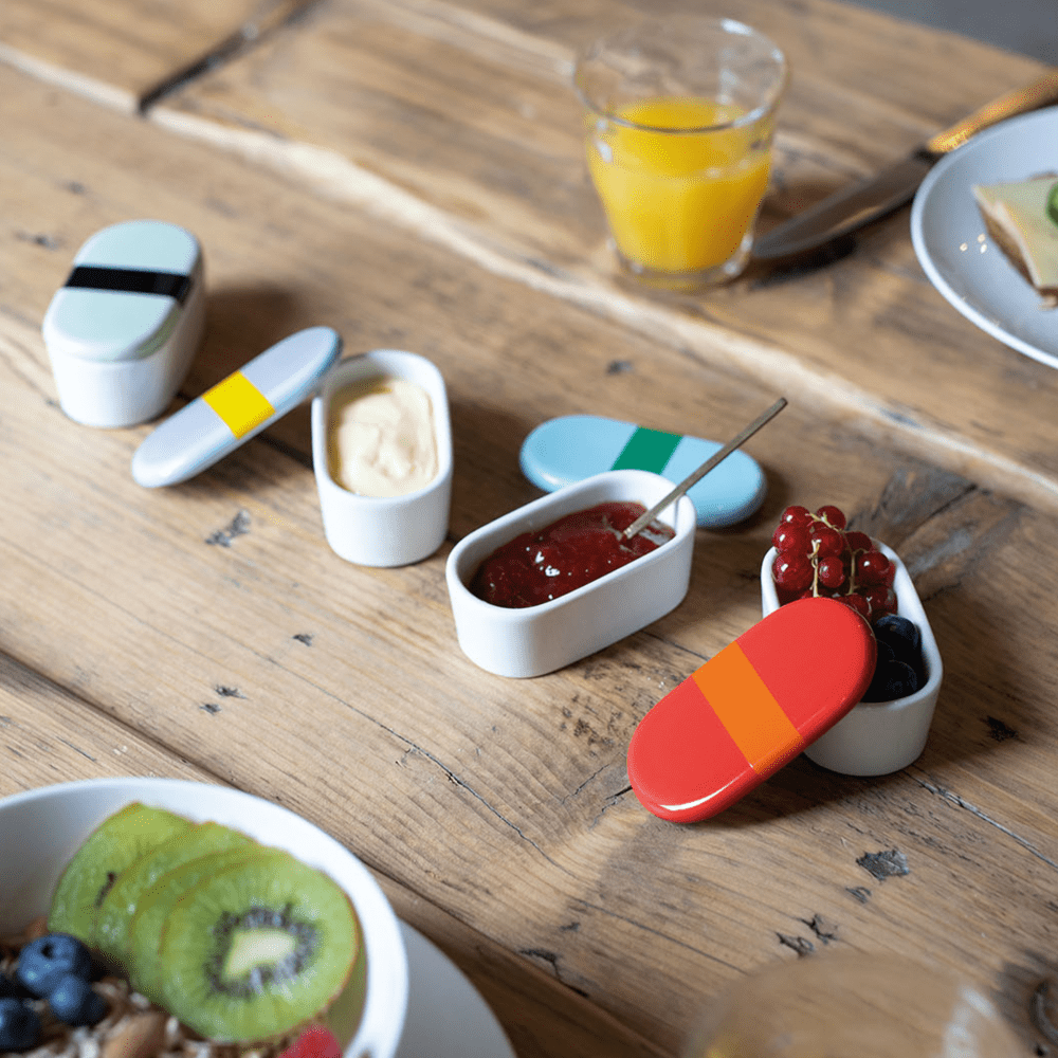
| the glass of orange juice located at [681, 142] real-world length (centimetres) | 10.4 |
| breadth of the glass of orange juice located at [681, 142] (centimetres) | 7.0 |
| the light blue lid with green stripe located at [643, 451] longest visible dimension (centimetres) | 8.3 |
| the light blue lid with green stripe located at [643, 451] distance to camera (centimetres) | 59.4 |
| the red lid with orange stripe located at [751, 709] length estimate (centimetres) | 8.2 |
